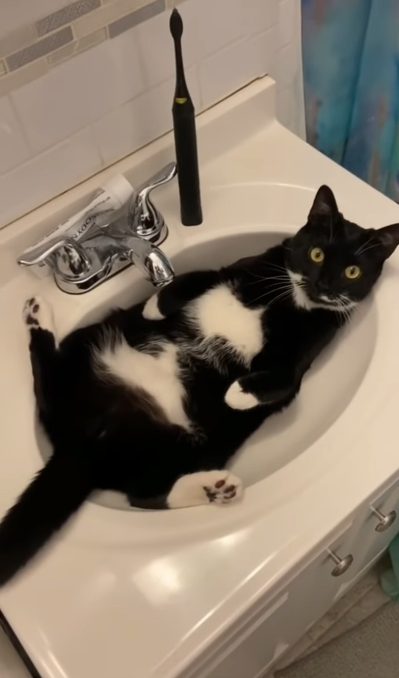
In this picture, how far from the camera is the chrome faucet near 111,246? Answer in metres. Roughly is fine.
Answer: 1.03 metres
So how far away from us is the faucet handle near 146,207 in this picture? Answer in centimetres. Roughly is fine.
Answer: 105 centimetres
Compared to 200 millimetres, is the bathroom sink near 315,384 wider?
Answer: Yep
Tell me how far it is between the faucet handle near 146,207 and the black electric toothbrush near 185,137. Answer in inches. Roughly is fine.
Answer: 4 inches
